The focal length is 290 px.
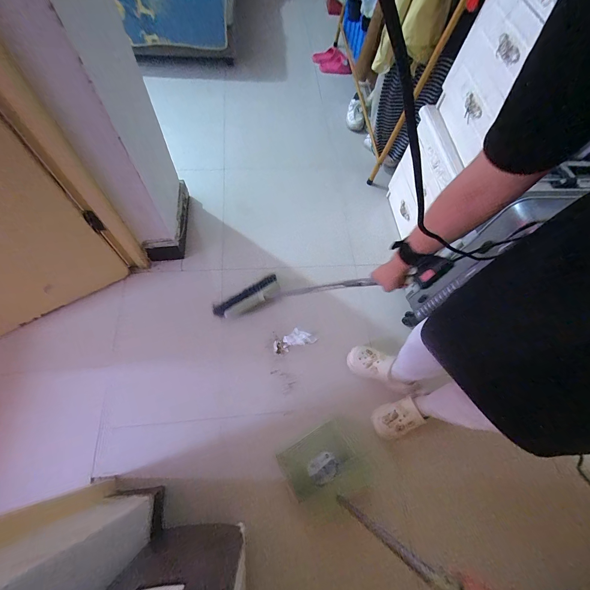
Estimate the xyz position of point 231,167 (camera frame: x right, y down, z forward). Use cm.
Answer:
(-32.1, -64.3, 145.5)

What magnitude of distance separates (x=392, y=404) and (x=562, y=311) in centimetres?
66.5

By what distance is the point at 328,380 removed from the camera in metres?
1.11

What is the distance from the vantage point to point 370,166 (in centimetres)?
154.4

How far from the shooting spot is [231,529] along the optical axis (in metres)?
0.83

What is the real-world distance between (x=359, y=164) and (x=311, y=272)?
70.3cm

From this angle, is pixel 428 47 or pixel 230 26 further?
pixel 230 26

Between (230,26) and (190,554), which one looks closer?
(190,554)

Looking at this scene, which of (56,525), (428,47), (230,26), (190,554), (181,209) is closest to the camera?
(56,525)

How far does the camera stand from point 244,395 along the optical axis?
1.04 meters

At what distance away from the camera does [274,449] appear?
38.27 inches

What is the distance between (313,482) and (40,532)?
0.69m

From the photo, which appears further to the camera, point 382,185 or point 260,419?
point 382,185

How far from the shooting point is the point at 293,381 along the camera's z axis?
1093 millimetres

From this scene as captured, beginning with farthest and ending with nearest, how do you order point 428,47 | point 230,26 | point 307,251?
point 230,26 > point 307,251 > point 428,47

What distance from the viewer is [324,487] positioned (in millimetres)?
935

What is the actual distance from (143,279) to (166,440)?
2.097ft

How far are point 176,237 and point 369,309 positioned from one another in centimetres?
85.4

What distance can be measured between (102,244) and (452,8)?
138.6 cm

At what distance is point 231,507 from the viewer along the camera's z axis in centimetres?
86.7

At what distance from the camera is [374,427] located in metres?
1.01

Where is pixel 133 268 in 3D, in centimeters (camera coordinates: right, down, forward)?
(-65.3, -10.6, 116.8)

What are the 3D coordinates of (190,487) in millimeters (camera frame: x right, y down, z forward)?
(-316, 583, 873)
